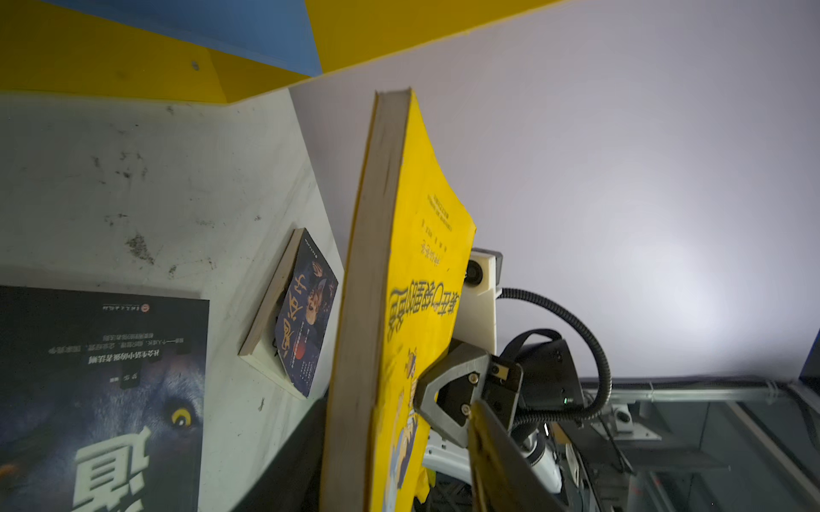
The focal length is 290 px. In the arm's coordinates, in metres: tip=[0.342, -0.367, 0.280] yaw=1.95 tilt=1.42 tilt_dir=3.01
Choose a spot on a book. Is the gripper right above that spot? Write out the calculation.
Book: pixel (103, 356)
Spot straight below the gripper: left of the image
Gap right in the image ≈ 0.043 m
Gap up in the image ≈ 0.048 m
Image right, in the arm's axes = (cos(yaw), sin(yaw)) = (cos(1.95), sin(1.95)) = (-0.370, 0.929)
Image up, in the arm's axes = (-sin(yaw), cos(yaw)) = (-0.929, -0.370)
Move = gap right × image right + gap up × image up = 0.043 × (-0.370, 0.929) + 0.048 × (-0.929, -0.370) = (-0.061, 0.022) m
Goal = tip + move = (0.342, -0.367) + (-0.061, 0.022) = (0.281, -0.345) m
Distance to move = √((-0.061)² + 0.022²) = 0.065 m
Lined up (within 0.02 m)? 0.065 ≥ 0.02, so no
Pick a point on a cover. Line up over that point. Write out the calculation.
Cover: pixel (311, 290)
Spot straight below the gripper: left of the image
Gap right in the image ≈ 0.272 m
Gap up in the image ≈ 0.203 m
Image right, in the arm's axes = (cos(yaw), sin(yaw)) = (cos(1.95), sin(1.95)) = (-0.370, 0.929)
Image up, in the arm's axes = (-sin(yaw), cos(yaw)) = (-0.929, -0.370)
Move = gap right × image right + gap up × image up = 0.272 × (-0.370, 0.929) + 0.203 × (-0.929, -0.370) = (-0.289, 0.178) m
Goal = tip + move = (0.342, -0.367) + (-0.289, 0.178) = (0.053, -0.189) m
Distance to move = √((-0.289)² + 0.178²) = 0.339 m
Lined up before the move (within 0.02 m)? 0.339 ≥ 0.02, so no
